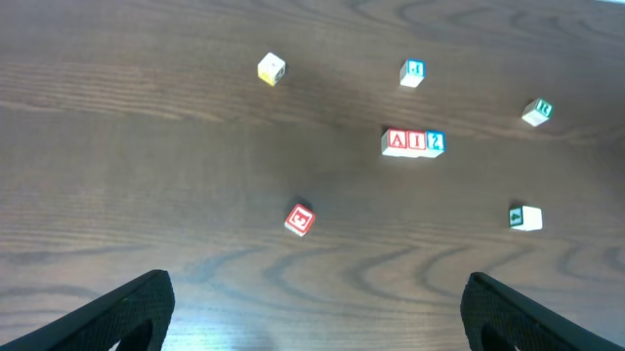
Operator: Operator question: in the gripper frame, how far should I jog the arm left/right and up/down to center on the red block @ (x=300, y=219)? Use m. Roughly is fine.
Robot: left: 0.02 and down: 0.16
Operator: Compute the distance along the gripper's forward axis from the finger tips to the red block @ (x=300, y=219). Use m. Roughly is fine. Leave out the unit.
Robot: 0.28
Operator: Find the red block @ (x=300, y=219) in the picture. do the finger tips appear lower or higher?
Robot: lower
